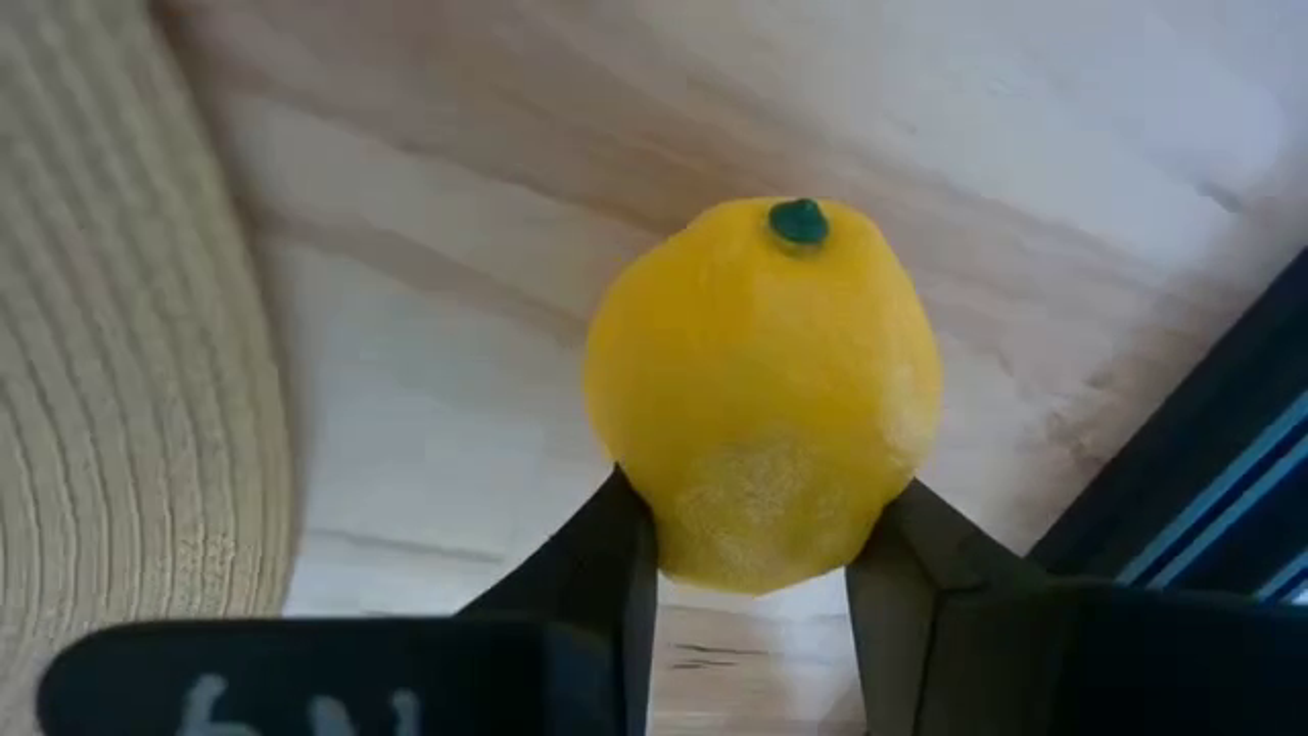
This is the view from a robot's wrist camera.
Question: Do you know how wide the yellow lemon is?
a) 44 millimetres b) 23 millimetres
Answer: a

